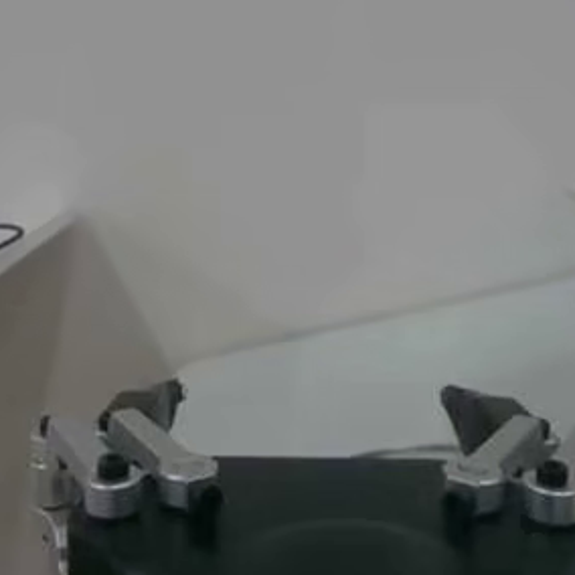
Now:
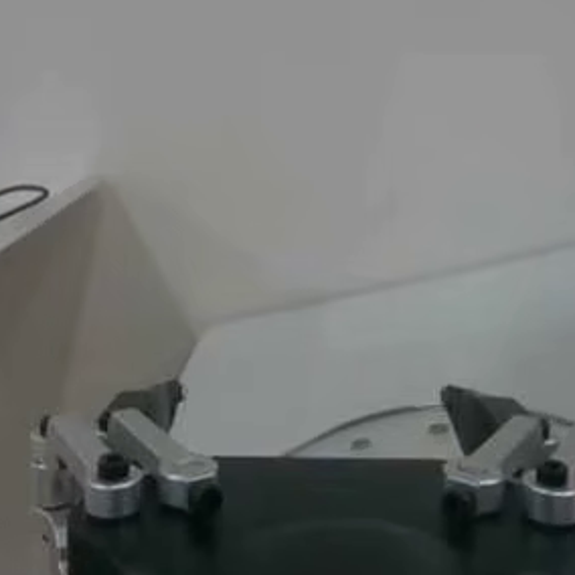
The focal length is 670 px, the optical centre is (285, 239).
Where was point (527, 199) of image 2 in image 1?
[502, 234]
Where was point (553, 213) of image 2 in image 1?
[528, 248]
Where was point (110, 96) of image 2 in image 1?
[86, 131]
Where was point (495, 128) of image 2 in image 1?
[469, 165]
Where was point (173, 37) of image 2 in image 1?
[149, 74]
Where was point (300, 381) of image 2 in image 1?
[277, 421]
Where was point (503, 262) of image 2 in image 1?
[479, 296]
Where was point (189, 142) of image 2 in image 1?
[166, 178]
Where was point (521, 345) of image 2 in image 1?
[496, 384]
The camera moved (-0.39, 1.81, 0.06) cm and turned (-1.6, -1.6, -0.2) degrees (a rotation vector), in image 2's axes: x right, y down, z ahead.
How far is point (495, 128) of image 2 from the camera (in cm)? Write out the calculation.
Match in image 1: (469, 165)
Lens distortion: small
Without the rotation = (469, 165) rotated by (1.6, 1.6, 0.2) degrees = (490, 146)
Disparity in y = 146 − 128 = 18 px
Pixels from centre = 146 − 239 = -93 px
Depth = (focal length × move down − pixels from centre × move ahead) / disparity = (670 × 1.81 − (-93) × 0.06) / 18 = (1212.7 − (-5.58)) / 18 = 1218.28 / 18 = 67.7 cm
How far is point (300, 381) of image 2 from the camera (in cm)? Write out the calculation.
Match in image 1: (277, 421)
Lens distortion: small
Without the rotation = (277, 421) rotated by (1.6, 1.6, 0.2) degrees = (295, 401)
Disparity in y = 401 − 381 = 20 px
Pixels from centre = 401 − 239 = 162 px
Depth = (focal length × move down − pixels from centre × move ahead) / disparity = (670 × 1.81 − 162 × 0.06) / 20 = (1212.7 − 9.72) / 20 = 1202.98 / 20 = 60.1 cm
